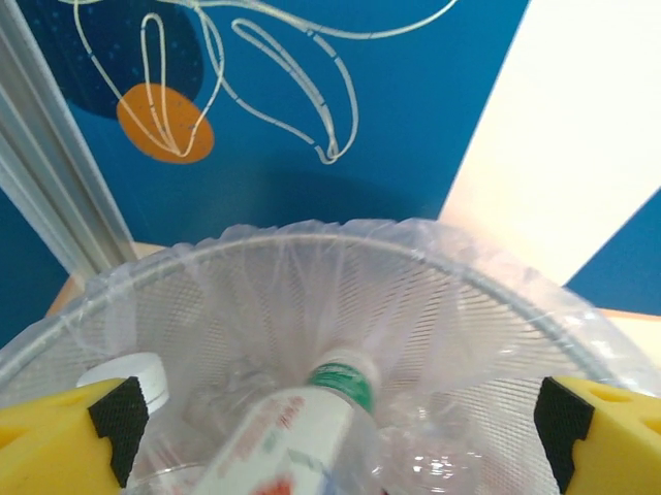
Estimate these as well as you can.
- To shift the view from the bottle at pixel (172, 458) toward the white cap at pixel (354, 358), should the camera pan left or right? Answer in JSON.
- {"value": "right"}
- In the horizontal range covered by the white cap at pixel (354, 358) and the bottle at pixel (172, 458), is the white cap at pixel (354, 358) at the left or right end? Answer in JSON.
- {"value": "right"}
